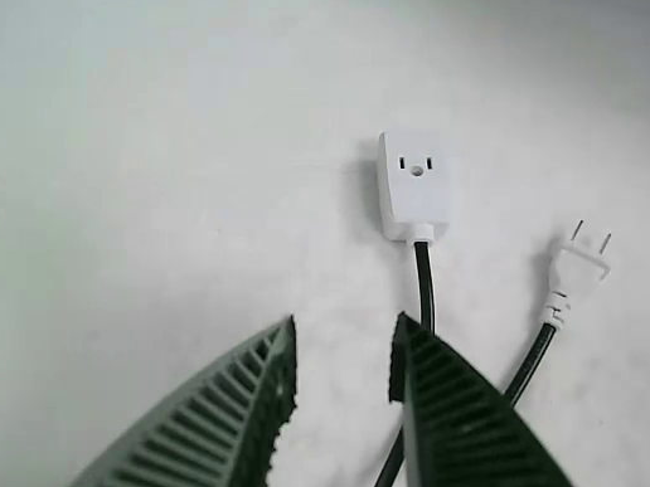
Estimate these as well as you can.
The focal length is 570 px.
How far is the spot at column 34, row 422 from the spot at column 546, row 383, in m? Leave out the unit. -> 0.169
the spot at column 546, row 383 further than 0.3 m from cam
True or false? -> False.
For this image, is the camera closer to the spot at column 609, row 126 or not, when compared with the spot at column 373, row 329? True or false? -> False.
How far away from the viewer does the spot at column 178, row 400 sit, in m? Leave out the unit. -> 0.102
